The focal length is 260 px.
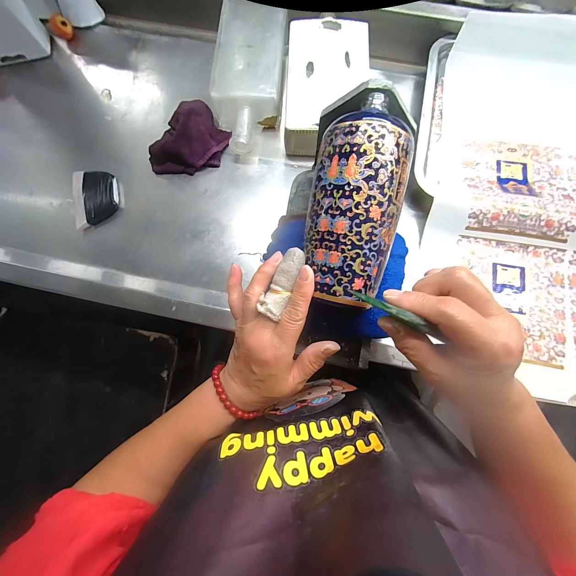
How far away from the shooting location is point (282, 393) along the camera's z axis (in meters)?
0.241

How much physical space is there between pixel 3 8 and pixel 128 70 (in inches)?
5.85

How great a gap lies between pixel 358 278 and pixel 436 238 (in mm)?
179

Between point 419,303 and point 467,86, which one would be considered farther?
point 467,86

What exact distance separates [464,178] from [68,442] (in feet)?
3.431

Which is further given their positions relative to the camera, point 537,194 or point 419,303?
point 537,194

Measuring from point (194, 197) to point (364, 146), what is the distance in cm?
24.1

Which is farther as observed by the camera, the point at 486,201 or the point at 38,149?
the point at 38,149

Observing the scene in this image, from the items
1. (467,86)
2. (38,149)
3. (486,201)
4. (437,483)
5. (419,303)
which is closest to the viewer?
(419,303)

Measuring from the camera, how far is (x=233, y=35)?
35.1cm

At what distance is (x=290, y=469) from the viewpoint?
0.626ft

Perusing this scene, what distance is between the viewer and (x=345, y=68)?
33.7 cm

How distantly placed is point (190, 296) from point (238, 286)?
0.324ft

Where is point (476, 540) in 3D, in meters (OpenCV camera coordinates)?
(0.118, 0.158, 0.165)

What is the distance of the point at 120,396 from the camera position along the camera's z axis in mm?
705

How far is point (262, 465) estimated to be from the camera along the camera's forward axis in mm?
193

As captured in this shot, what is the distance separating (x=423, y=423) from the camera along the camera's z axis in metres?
0.262

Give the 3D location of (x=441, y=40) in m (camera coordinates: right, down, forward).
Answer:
(0.216, -0.349, 0.371)

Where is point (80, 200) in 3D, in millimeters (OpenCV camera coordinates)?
(-278, -117, 352)

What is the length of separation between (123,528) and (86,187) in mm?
385

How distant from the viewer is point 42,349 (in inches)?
28.60

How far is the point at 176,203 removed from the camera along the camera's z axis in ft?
1.176

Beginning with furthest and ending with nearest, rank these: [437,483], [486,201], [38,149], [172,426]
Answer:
[38,149], [486,201], [172,426], [437,483]
